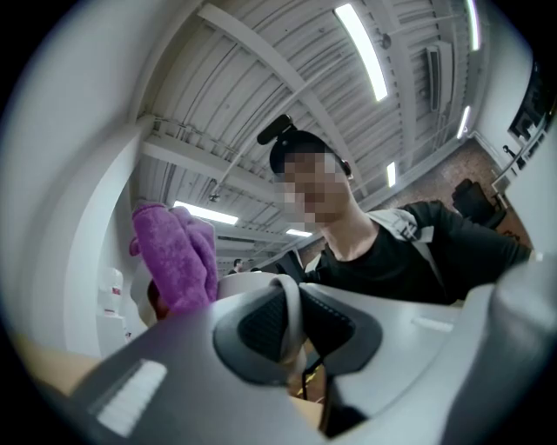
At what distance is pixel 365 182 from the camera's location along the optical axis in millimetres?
3102

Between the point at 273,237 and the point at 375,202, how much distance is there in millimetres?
3773

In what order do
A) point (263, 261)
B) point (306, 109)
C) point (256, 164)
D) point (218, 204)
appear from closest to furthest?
point (306, 109) < point (256, 164) < point (218, 204) < point (263, 261)

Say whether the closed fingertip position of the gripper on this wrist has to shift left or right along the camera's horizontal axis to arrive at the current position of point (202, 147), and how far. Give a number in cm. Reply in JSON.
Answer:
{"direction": "left", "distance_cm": 123.4}

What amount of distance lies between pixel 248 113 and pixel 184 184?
167.2 cm

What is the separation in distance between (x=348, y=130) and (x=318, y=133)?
609mm

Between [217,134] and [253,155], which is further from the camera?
[253,155]

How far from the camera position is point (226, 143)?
1686 mm

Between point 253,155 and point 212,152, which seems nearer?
point 212,152

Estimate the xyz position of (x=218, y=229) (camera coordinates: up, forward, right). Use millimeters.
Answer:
(-248, 3365, -1853)

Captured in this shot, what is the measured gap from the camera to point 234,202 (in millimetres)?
2883

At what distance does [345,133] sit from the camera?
78.54 inches

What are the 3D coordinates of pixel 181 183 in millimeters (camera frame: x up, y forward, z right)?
(677, 1970, -1889)

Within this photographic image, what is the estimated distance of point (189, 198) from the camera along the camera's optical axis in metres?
2.32

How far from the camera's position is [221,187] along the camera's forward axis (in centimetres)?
237.3

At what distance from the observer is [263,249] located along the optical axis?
482.0 centimetres

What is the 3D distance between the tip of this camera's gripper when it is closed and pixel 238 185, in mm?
2218

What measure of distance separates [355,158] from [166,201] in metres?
4.18

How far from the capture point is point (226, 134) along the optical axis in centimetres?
156.5

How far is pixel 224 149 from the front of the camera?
1754 millimetres

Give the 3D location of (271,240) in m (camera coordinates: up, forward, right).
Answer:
(-0.716, 4.747, -0.522)

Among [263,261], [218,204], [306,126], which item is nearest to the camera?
[306,126]

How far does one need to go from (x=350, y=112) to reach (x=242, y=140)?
1.79 meters

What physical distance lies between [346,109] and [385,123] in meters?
1.09

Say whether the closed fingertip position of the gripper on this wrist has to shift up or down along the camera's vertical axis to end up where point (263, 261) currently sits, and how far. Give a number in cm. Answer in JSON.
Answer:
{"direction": "down", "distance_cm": 167.3}

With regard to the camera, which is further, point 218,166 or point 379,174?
point 379,174

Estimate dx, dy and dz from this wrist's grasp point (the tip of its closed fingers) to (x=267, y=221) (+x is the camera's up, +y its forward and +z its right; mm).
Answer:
(45, 3903, -555)
